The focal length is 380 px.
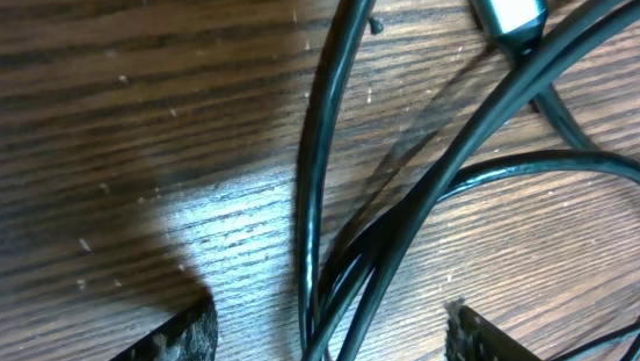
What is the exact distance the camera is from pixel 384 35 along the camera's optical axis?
71mm

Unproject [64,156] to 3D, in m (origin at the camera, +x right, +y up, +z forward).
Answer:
(-0.045, 0.004, 0.068)

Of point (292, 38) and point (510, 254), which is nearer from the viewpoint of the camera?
point (292, 38)

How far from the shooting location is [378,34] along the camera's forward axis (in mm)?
71

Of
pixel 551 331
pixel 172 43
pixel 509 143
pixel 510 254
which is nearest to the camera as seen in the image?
pixel 172 43

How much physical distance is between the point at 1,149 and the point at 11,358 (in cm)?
5.4

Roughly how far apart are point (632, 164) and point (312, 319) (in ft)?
0.336

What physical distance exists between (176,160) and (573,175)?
4.25 inches

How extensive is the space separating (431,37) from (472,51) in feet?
0.035

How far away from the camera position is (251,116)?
0.239 ft

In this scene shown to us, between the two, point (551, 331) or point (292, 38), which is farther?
point (551, 331)

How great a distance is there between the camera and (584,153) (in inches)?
3.86

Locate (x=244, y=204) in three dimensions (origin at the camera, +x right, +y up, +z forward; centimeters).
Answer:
(-1.6, -0.5, 8.3)

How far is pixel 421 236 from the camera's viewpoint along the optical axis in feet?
0.338

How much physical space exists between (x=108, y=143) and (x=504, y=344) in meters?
0.082

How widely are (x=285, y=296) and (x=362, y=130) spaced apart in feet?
0.164

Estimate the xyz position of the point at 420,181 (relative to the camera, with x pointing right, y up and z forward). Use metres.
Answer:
(0.023, 0.000, 0.086)

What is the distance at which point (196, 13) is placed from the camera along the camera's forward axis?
6.2 cm

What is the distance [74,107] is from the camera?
0.064 m

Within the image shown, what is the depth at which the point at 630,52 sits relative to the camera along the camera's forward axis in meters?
0.089

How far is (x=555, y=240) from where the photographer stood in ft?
0.402

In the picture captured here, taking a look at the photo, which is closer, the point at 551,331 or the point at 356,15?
the point at 356,15

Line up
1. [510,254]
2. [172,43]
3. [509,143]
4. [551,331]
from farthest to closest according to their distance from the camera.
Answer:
[551,331] → [510,254] → [509,143] → [172,43]
